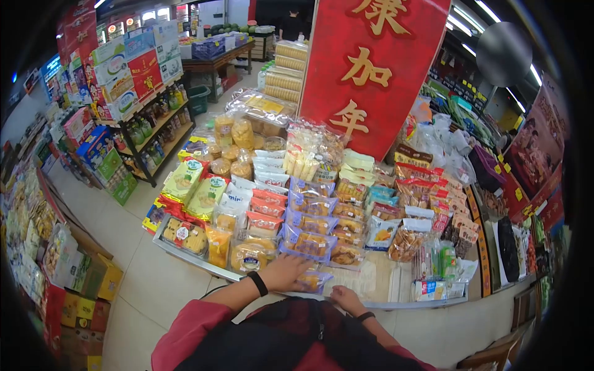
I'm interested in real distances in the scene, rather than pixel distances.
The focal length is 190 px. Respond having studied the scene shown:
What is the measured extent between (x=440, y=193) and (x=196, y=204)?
3.840ft

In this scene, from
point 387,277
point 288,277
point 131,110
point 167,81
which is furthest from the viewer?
point 167,81

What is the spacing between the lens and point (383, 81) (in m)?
0.599

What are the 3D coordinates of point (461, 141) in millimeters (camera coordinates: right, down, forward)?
(1751, -408, 1261)

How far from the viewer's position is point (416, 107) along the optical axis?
946 millimetres

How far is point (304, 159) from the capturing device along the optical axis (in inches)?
29.88

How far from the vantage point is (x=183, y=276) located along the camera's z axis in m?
1.064

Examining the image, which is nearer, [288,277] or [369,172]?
[288,277]

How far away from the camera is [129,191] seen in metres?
1.390

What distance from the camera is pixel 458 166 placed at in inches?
33.32

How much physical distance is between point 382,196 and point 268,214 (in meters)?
0.507

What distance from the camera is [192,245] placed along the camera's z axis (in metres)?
0.613

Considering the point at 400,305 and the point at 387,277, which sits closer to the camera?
the point at 400,305

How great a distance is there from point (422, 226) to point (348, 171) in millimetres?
425

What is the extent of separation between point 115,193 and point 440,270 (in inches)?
96.60

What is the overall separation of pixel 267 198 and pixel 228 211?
0.502ft

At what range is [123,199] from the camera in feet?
4.389

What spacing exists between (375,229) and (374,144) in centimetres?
39.8

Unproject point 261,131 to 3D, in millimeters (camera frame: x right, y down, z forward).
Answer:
(-128, -264, 951)

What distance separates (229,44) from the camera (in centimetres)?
209.0

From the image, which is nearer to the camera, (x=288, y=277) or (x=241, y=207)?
(x=288, y=277)

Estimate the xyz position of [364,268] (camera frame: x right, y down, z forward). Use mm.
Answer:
(328, 362, 693)

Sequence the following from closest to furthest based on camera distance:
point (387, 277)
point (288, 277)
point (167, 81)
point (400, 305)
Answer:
point (288, 277), point (400, 305), point (387, 277), point (167, 81)
